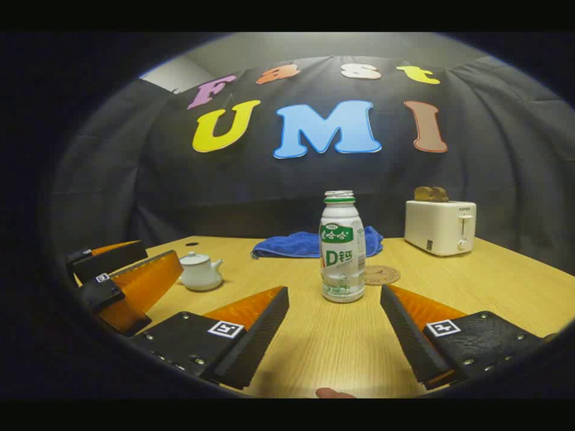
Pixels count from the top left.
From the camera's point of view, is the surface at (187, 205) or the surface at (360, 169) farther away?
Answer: the surface at (187, 205)
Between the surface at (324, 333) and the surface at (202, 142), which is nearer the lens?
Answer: the surface at (324, 333)
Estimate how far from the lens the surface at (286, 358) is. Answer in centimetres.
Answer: 12.4 centimeters
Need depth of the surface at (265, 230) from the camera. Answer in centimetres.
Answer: 66.2 centimeters
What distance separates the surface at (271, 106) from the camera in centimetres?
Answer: 55.4 centimeters
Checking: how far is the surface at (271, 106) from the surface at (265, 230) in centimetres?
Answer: 54.3 centimeters
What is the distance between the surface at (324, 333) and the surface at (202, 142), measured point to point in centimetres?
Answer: 84.0 centimeters
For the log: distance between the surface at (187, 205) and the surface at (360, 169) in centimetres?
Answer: 71.1 centimeters
